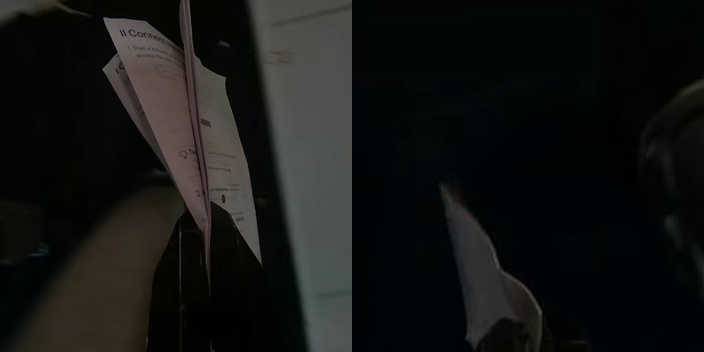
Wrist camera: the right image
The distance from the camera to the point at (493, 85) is 62 centimetres.
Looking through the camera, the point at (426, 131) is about 63 centimetres away.
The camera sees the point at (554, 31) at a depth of 61 centimetres.
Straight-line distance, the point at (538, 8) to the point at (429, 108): 14 centimetres.
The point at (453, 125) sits 63 centimetres from the camera.
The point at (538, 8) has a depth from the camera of 61 centimetres.
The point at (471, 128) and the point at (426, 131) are 5 centimetres apart.
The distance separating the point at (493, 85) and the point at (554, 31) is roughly 8 centimetres.
